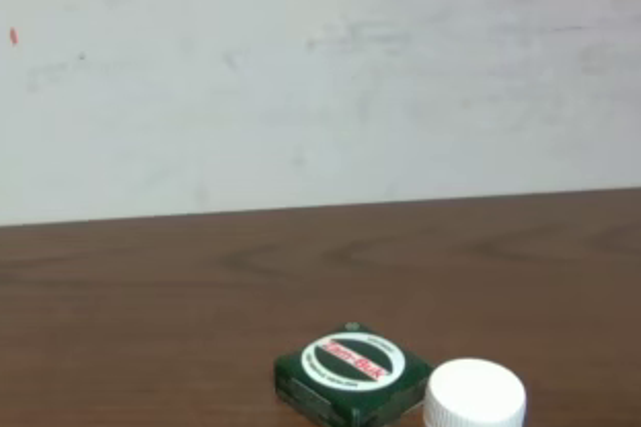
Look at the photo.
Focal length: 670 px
**Question:** If you ran np.fliplr on the photo, which side would the white ribbed cap at (473, 393) appear on, left or right?
**Answer:** Left

**Question:** If a lidar swept both from the same distance, which of the white ribbed cap at (473, 393) or the green box at (350, 378) would it hit with more beams?
**Answer:** The green box

**Question:** Should I tell someone to clear more table space for the white ribbed cap at (473, 393) than for the green box at (350, 378)?
**Answer:** No

**Question:** Suppose a sheet of paper hides the photo's left half. Would most of the white ribbed cap at (473, 393) be hidden?
**Answer:** No

